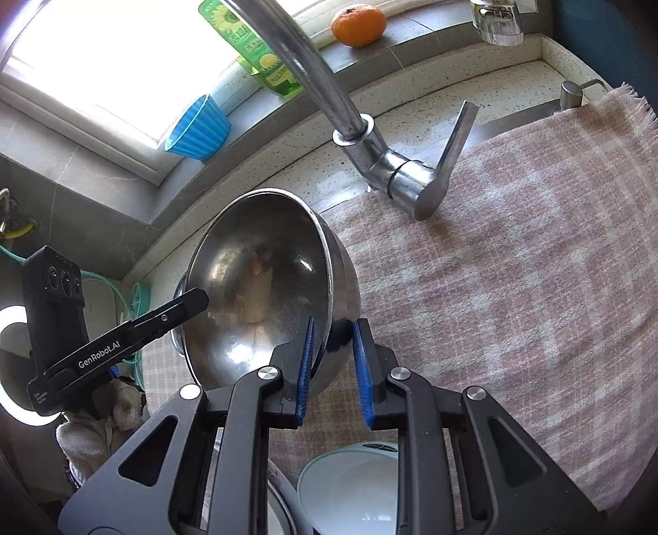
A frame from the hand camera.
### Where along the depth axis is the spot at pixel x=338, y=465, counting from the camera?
approximately 5.4in

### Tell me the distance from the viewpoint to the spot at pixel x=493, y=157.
approximately 7.3in

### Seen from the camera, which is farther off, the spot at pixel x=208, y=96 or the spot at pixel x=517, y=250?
the spot at pixel x=208, y=96

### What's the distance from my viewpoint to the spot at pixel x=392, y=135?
approximately 11.4in

